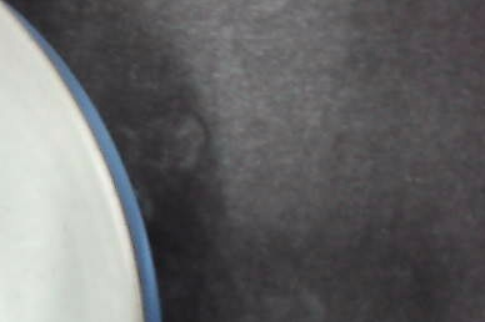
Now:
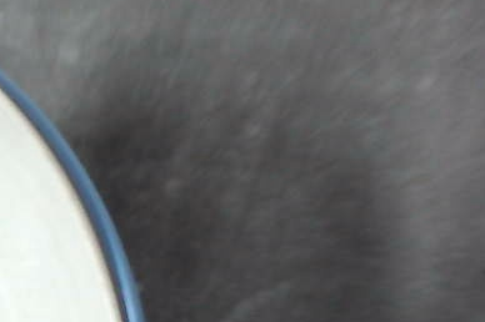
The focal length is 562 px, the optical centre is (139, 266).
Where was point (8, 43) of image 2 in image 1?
out of view
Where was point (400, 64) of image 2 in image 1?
out of view
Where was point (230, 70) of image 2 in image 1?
out of view
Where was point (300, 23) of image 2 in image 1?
out of view
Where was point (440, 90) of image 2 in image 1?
out of view
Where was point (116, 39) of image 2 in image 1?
out of view
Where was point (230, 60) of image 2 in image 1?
out of view
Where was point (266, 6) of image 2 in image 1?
out of view
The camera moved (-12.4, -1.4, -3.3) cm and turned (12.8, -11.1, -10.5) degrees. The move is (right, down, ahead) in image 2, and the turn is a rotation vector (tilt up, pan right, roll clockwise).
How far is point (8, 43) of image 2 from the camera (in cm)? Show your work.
In image 1: out of view, so can't triangulate
Depth by eye ≈ 34.7 cm
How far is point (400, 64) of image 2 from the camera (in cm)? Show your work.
In image 1: out of view, so can't triangulate
Depth by eye ≈ 23.7 cm
